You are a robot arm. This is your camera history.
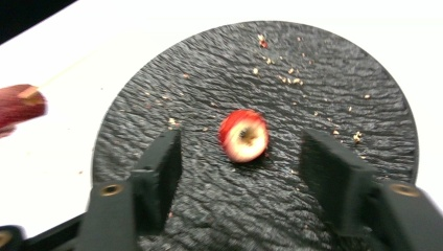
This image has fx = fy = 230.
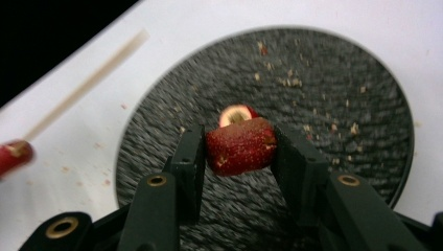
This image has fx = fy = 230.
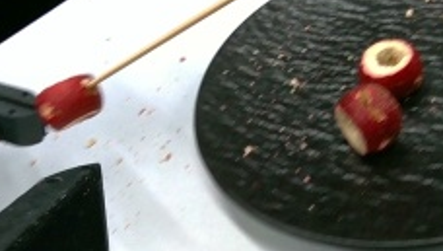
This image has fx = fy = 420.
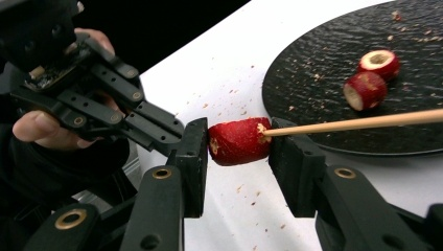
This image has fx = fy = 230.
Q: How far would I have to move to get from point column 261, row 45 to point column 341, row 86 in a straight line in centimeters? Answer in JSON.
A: {"result_cm": 18.3}
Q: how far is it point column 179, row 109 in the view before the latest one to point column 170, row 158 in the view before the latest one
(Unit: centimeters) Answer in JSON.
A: {"result_cm": 4.2}
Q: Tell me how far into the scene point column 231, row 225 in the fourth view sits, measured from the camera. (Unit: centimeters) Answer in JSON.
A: {"result_cm": 18.3}
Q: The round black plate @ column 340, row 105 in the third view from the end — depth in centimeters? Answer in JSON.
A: {"result_cm": 15.1}
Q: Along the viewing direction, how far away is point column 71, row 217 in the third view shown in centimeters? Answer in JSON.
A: {"result_cm": 7.9}
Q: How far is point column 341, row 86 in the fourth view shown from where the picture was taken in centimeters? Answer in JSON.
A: {"result_cm": 21.9}
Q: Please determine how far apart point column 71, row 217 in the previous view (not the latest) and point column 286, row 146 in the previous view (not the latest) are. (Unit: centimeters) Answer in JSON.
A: {"result_cm": 14.5}
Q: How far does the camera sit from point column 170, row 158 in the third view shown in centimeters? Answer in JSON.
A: {"result_cm": 26.0}
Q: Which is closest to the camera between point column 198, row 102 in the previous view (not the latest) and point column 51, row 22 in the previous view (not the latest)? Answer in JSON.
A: {"result": "point column 198, row 102 in the previous view (not the latest)"}
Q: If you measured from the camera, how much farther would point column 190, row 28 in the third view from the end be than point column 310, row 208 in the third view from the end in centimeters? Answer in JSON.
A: {"result_cm": 24.6}
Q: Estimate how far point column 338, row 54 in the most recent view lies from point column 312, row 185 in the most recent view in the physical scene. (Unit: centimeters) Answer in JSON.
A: {"result_cm": 22.1}
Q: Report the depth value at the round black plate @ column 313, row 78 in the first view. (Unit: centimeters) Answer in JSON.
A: {"result_cm": 16.8}
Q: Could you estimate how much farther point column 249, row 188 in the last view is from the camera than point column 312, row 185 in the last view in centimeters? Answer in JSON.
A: {"result_cm": 12.4}
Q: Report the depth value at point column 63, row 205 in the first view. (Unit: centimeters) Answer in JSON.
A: {"result_cm": 17.3}
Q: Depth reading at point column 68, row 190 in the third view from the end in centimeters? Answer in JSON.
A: {"result_cm": 22.3}
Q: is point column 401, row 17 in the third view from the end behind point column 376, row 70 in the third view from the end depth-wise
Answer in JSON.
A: {"result": true}
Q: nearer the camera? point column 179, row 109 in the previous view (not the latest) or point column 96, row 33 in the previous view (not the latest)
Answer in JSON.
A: {"result": "point column 179, row 109 in the previous view (not the latest)"}
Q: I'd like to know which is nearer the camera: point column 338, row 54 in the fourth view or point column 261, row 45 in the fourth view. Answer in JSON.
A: {"result": "point column 338, row 54 in the fourth view"}
